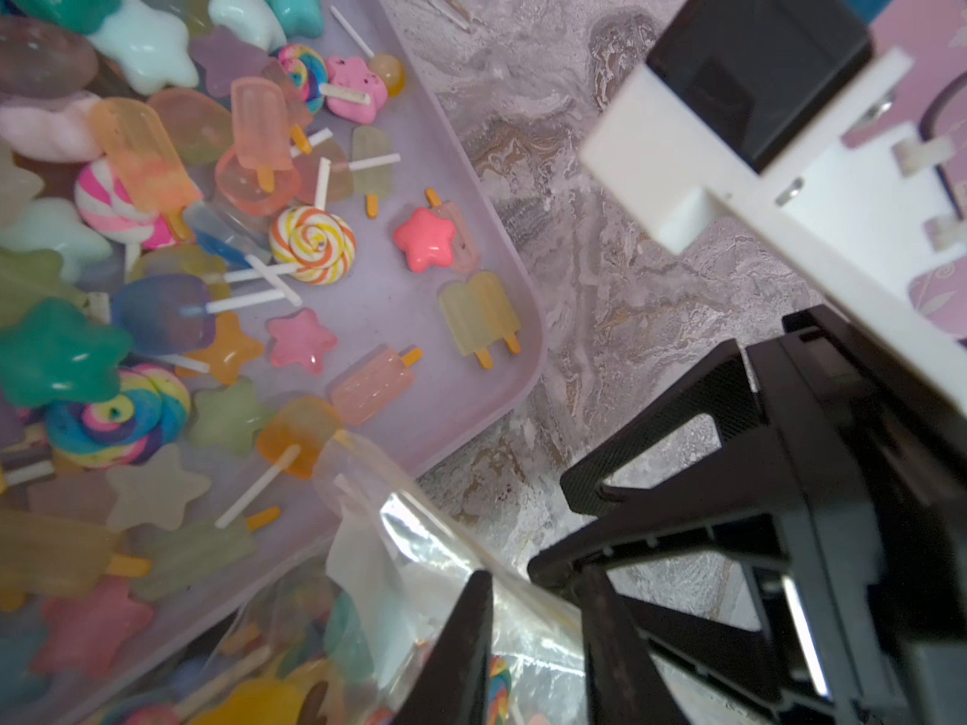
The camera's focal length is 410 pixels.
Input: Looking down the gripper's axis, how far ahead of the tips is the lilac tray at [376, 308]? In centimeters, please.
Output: 8.4 centimeters
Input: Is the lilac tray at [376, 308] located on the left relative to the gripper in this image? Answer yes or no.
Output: yes
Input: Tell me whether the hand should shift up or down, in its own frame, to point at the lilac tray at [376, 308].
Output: up
